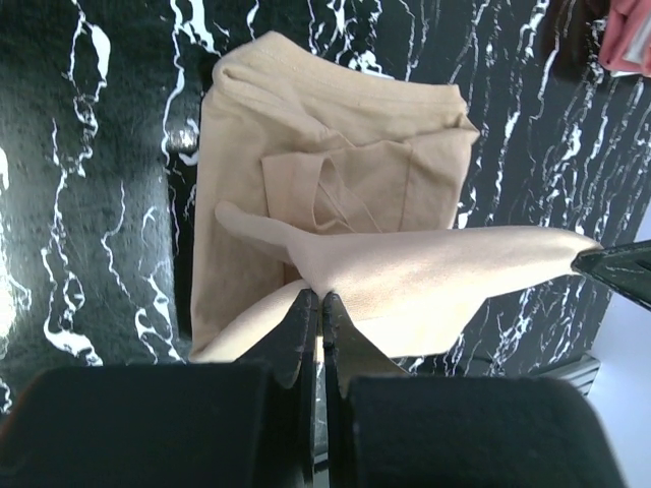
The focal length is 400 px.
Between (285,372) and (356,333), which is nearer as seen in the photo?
(285,372)

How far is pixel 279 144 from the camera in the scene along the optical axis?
11.07 inches

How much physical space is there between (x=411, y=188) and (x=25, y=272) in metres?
0.290

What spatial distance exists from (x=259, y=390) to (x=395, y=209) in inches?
12.58

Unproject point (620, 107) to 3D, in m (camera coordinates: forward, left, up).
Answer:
(0.494, -0.370, 0.177)

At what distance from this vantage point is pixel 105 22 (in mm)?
219

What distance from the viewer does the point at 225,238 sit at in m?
0.286

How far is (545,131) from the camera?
0.438 m

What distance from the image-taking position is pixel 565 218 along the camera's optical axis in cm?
51.9

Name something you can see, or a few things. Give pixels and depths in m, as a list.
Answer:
- cloth (407,276): 0.176 m

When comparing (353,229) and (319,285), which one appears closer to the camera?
(319,285)

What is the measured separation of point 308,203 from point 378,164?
79 millimetres

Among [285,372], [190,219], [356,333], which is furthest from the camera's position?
[190,219]

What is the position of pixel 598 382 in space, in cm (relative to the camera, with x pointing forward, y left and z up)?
(77.2, -53.4, -26.6)

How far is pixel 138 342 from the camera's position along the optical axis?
0.963 feet

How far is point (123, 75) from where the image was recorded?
23.2 centimetres

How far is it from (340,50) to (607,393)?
0.829m

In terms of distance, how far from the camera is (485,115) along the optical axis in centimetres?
38.6
